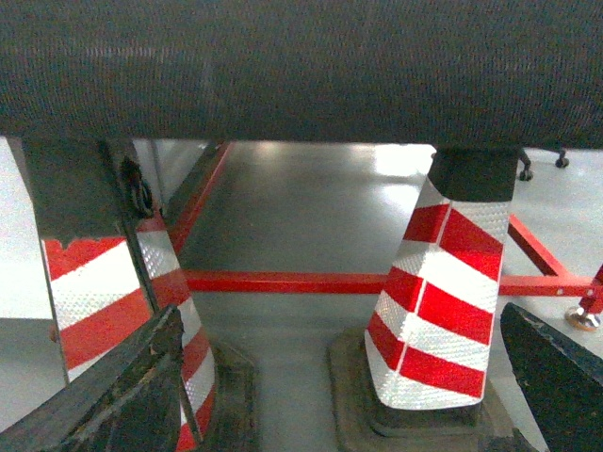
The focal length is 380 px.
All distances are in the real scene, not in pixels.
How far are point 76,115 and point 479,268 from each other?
58.0cm

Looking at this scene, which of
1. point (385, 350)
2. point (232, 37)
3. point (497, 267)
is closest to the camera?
point (232, 37)

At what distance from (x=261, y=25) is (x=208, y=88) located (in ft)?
0.098

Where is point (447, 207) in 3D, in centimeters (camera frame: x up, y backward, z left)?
(4.0, -55.9, -20.1)

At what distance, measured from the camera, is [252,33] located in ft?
0.461

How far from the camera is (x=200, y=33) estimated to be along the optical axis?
14.0 centimetres

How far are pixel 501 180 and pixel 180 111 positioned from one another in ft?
1.666

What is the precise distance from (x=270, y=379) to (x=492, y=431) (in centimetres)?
46.0

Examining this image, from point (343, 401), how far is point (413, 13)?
798 millimetres

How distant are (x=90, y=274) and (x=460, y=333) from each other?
0.569 meters

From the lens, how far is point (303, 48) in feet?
0.477

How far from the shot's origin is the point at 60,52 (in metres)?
0.143

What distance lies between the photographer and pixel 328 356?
3.010ft

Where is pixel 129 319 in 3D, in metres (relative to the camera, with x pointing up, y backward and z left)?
(-0.112, -0.503, 0.239)

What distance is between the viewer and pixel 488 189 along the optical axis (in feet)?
1.791

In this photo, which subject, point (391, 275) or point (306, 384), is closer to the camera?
point (391, 275)

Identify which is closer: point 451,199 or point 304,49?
point 304,49

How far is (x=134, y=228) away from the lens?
471 mm

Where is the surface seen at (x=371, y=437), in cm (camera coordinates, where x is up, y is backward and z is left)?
(-39.4, -73.7, -11.9)

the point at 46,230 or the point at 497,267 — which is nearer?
the point at 46,230

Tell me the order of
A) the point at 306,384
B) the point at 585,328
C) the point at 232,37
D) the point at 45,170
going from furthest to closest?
the point at 585,328
the point at 306,384
the point at 45,170
the point at 232,37

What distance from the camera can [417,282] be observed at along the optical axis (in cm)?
61.7

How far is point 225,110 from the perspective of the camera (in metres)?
0.151
